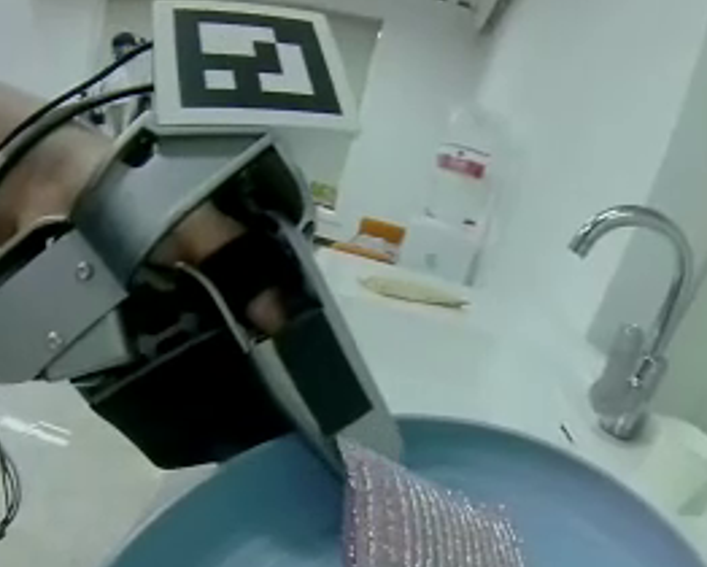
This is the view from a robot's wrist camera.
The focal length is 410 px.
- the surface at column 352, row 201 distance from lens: 421 cm
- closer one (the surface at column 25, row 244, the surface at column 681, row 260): the surface at column 25, row 244
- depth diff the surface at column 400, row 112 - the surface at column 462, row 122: 238 cm
